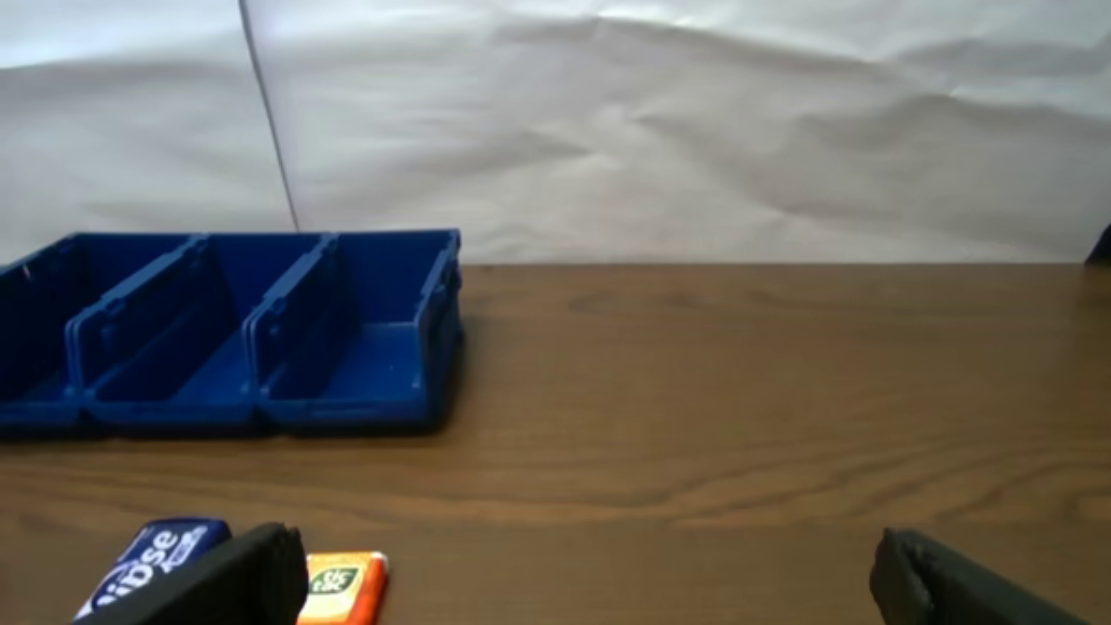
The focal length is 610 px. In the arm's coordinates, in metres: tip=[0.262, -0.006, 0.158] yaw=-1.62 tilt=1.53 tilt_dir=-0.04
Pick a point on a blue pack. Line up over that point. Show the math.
Blue pack: pixel (152, 558)
Where the gripper would land: below the picture
Offset right in the picture ≈ -0.202 m
Offset up in the picture ≈ 0.109 m
Picture right, in the arm's axes = (cos(yaw), sin(yaw)) = (cos(-1.62), sin(-1.62)) = (-0.049, -0.999)
Picture up, in the arm's axes = (-sin(yaw), cos(yaw)) = (0.999, -0.049)
Move = offset right * picture right + offset up * picture up = -0.202 * (-0.049, -0.999) + 0.109 * (0.999, -0.049) = (0.119, 0.196) m
New position = tip + move = (0.262, -0.006) + (0.119, 0.196) = (0.381, 0.190) m
Distance to move = sqrt(0.119^2 + 0.196^2) = 0.229 m
Lined up to begin with (within 0.02 m)? 0.229 >= 0.02, so no
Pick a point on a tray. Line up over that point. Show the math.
Tray: pixel (356, 405)
Where the gripper would land: below the picture
Offset right in the picture ≈ -0.148 m
Offset up in the picture ≈ 0.220 m
Picture right, in the arm's axes = (cos(yaw), sin(yaw)) = (cos(-1.62), sin(-1.62)) = (-0.049, -0.999)
Picture up, in the arm's axes = (-sin(yaw), cos(yaw)) = (0.999, -0.049)
Move = offset right * picture right + offset up * picture up = -0.148 * (-0.049, -0.999) + 0.220 * (0.999, -0.049) = (0.227, 0.137) m
New position = tip + move = (0.262, -0.006) + (0.227, 0.137) = (0.489, 0.131) m
Distance to move = sqrt(0.227^2 + 0.137^2) = 0.265 m
Lined up to begin with (within 0.02 m)? 0.265 >= 0.02, so no
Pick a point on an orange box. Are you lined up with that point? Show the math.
Orange box: pixel (335, 603)
Where the gripper would land: below the picture
Offset right in the picture ≈ -0.115 m
Offset up in the picture ≈ 0.095 m
Picture right, in the arm's axes = (cos(yaw), sin(yaw)) = (cos(-1.62), sin(-1.62)) = (-0.049, -0.999)
Picture up, in the arm's axes = (-sin(yaw), cos(yaw)) = (0.999, -0.049)
Move = offset right * picture right + offset up * picture up = -0.115 * (-0.049, -0.999) + 0.095 * (0.999, -0.049) = (0.101, 0.110) m
New position = tip + move = (0.262, -0.006) + (0.101, 0.110) = (0.363, 0.104) m
Distance to move = sqrt(0.101^2 + 0.110^2) = 0.149 m
Lined up (within 0.02 m)? 0.149 >= 0.02, so no
